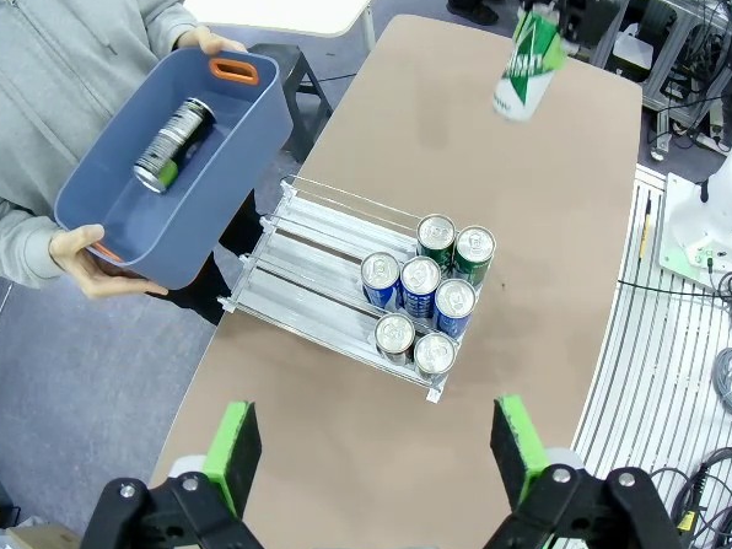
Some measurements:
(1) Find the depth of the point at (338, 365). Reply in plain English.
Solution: The camera is separated from the point at (338, 365) by 0.67 meters.
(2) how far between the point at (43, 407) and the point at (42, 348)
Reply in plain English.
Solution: The distance from the point at (43, 407) to the point at (42, 348) is 0.29 meters.
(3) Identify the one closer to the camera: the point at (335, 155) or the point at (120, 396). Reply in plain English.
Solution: Of the point at (335, 155) and the point at (120, 396), the one in front from the camera's view is the point at (335, 155).
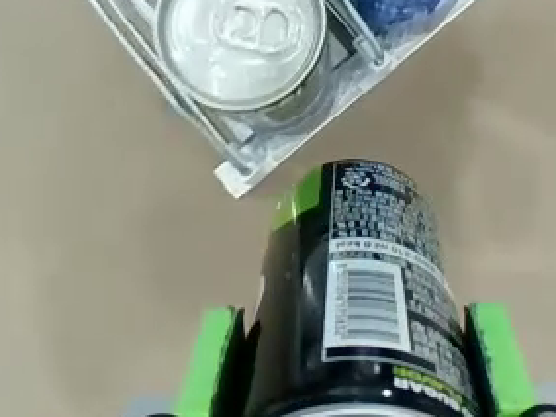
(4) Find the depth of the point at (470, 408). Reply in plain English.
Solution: The camera is separated from the point at (470, 408) by 0.12 meters.
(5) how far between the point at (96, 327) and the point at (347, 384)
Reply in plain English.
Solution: The distance from the point at (96, 327) to the point at (347, 384) is 0.25 meters.
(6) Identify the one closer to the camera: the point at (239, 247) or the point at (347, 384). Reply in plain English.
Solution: Of the point at (239, 247) and the point at (347, 384), the one in front from the camera's view is the point at (347, 384).
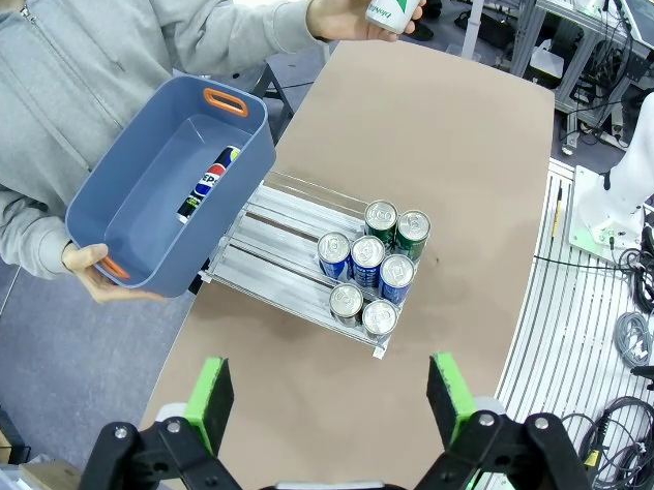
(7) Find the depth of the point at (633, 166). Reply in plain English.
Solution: The camera is separated from the point at (633, 166) by 0.58 meters.
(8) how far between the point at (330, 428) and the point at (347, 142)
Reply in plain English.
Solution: The distance from the point at (330, 428) to the point at (347, 142) is 0.58 meters.
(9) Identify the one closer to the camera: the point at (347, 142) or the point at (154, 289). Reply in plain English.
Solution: Of the point at (347, 142) and the point at (154, 289), the one in front from the camera's view is the point at (154, 289).
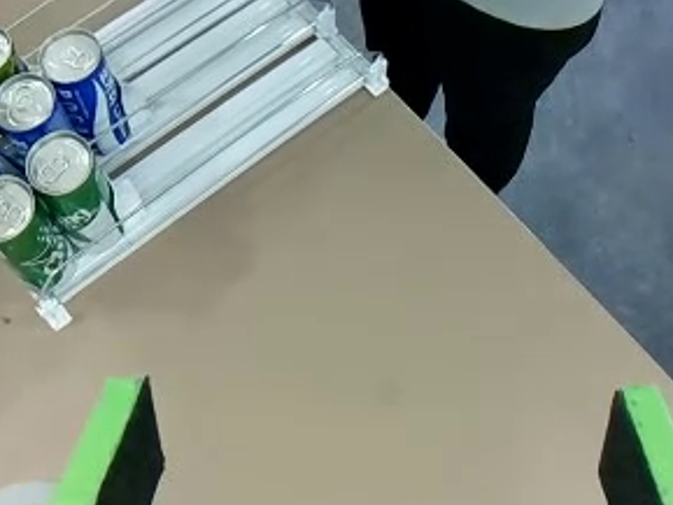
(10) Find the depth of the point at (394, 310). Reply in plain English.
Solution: The camera is separated from the point at (394, 310) by 0.71 meters.
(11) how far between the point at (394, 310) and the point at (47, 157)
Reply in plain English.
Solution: The distance from the point at (394, 310) to the point at (47, 157) is 0.31 meters.
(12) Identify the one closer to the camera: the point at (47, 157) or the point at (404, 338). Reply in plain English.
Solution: Of the point at (47, 157) and the point at (404, 338), the one in front from the camera's view is the point at (47, 157).
